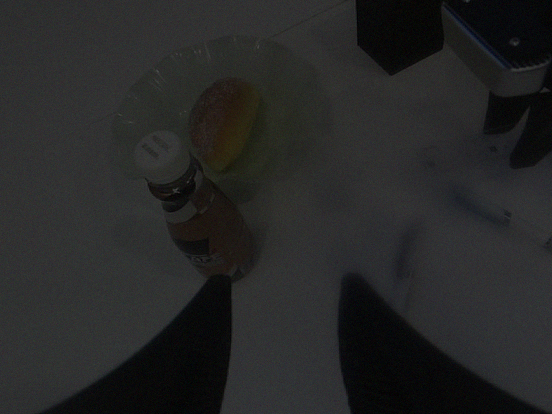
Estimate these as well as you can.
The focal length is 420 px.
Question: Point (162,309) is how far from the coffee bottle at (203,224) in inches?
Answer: approx. 4.8 inches

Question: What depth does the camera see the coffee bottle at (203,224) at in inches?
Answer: approx. 12.0 inches

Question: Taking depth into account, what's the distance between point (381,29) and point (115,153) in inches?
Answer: approx. 13.0 inches

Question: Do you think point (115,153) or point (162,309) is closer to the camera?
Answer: point (162,309)

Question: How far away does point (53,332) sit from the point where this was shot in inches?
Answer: approx. 15.4 inches

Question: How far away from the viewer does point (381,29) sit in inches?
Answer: approx. 17.9 inches

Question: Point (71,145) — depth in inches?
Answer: approx. 20.5 inches

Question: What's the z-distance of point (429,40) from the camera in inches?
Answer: approx. 18.5 inches

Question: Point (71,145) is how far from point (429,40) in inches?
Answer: approx. 17.2 inches

